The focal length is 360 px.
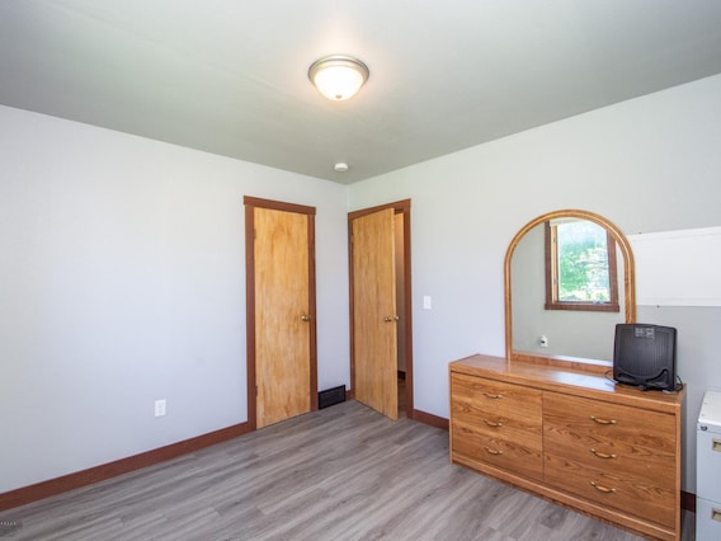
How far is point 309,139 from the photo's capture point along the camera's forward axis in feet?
9.14

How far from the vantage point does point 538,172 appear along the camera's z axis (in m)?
2.72

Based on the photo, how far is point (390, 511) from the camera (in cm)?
213

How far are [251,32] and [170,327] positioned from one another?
7.14 ft

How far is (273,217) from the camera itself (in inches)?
136

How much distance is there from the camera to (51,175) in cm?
229

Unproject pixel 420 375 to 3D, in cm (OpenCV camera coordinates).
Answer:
(57, 100, 347)

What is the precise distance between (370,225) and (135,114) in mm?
2215

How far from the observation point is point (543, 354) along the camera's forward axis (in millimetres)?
2668

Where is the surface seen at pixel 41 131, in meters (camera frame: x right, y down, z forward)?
(-2.07, -0.90, 2.26)

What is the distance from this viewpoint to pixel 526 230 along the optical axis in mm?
2759

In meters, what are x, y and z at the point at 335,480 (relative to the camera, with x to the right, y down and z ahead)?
(-0.17, 1.43, 2.45)

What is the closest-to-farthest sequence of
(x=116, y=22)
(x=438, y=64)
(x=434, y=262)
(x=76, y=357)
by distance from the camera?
1. (x=116, y=22)
2. (x=438, y=64)
3. (x=76, y=357)
4. (x=434, y=262)

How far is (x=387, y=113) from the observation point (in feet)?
7.87

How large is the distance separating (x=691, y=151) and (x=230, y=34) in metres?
2.57

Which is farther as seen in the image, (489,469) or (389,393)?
(389,393)

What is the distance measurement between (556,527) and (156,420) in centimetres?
271

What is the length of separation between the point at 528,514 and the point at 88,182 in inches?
138

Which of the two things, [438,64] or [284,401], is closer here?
[438,64]

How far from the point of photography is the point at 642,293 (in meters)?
2.28

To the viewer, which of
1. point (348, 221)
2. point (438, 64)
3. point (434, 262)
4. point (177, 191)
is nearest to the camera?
point (438, 64)

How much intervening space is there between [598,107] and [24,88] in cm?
348

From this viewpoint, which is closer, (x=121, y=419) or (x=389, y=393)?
(x=121, y=419)
